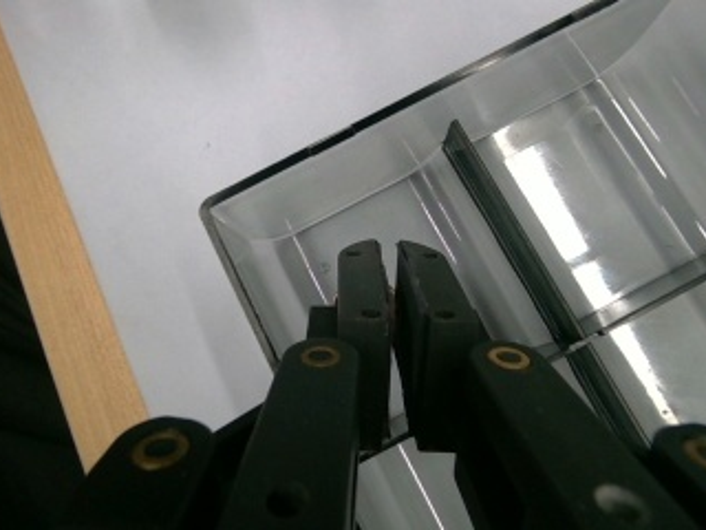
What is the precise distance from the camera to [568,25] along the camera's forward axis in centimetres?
9.7

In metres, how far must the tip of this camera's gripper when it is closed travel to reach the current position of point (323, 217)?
0.036

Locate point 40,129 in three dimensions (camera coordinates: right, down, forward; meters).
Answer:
(-0.100, -0.043, 0.151)

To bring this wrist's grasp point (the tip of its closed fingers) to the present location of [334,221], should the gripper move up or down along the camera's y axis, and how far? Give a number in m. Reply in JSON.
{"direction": "up", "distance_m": 0.019}

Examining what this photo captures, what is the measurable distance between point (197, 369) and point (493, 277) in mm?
87

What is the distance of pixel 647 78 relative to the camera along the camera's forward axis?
0.141 meters

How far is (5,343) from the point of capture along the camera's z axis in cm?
20.4

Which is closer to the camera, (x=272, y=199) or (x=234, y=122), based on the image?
(x=272, y=199)

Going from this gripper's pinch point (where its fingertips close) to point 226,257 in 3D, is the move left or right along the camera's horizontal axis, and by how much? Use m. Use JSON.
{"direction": "left", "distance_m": 0.032}

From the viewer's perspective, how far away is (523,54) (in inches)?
3.92

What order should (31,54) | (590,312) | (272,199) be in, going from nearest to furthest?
(272,199)
(590,312)
(31,54)

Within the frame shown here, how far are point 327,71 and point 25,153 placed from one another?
115 millimetres

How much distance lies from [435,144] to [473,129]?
0.012 m

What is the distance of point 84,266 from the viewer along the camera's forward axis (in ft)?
0.534

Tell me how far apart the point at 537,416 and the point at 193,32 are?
0.499 ft

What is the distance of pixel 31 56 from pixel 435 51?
13.1 centimetres

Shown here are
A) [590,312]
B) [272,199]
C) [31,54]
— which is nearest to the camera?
[272,199]

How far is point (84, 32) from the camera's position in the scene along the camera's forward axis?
15.5 cm

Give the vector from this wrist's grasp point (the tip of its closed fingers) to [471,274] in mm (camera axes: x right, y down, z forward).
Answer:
(25, -4, 21)

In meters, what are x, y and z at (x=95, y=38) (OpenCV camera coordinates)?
(-0.084, -0.074, 0.154)

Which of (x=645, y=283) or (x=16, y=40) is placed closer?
(x=645, y=283)

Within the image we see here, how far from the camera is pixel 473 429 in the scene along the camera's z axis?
0.234ft

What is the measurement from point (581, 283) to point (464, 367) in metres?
0.076

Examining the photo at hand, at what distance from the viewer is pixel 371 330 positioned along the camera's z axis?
75 millimetres

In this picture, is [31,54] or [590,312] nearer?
[590,312]

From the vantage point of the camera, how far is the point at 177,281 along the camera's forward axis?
0.459ft

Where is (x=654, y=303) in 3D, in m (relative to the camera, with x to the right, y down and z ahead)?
(0.078, 0.010, 0.125)
